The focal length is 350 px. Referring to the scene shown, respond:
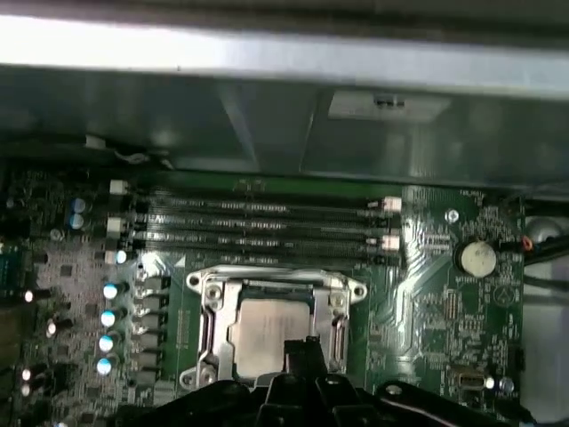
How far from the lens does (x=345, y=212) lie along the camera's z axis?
20.2 cm

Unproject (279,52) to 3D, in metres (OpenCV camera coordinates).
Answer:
(0.000, -0.026, 0.055)

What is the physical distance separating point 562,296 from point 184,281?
23.1 cm

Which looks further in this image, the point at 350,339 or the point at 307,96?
the point at 350,339

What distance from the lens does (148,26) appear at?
0.056m

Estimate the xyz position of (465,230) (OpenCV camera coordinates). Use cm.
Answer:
(10.6, 0.8, 20.4)

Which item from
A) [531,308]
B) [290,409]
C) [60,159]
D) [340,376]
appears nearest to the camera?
[290,409]

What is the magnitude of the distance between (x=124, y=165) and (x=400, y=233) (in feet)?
0.529

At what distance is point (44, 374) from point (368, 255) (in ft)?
0.629

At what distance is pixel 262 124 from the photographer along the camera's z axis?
0.117 m

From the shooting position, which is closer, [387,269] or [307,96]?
[307,96]

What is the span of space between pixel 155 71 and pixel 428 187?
183 millimetres

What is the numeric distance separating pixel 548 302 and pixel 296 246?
0.163 m

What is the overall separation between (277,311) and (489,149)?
12.7 cm

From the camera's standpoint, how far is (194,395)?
0.341ft

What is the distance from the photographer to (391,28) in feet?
0.181

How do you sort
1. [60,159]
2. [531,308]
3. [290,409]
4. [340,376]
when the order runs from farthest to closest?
[531,308]
[60,159]
[340,376]
[290,409]

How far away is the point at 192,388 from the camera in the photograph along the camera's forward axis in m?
0.196

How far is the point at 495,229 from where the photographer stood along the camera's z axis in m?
0.204

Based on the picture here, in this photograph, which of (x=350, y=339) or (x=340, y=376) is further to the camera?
(x=350, y=339)

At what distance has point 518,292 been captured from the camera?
0.203 m

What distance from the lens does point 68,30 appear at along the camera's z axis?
0.056 metres

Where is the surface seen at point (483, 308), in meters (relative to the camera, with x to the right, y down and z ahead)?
(0.116, 0.053, 0.202)
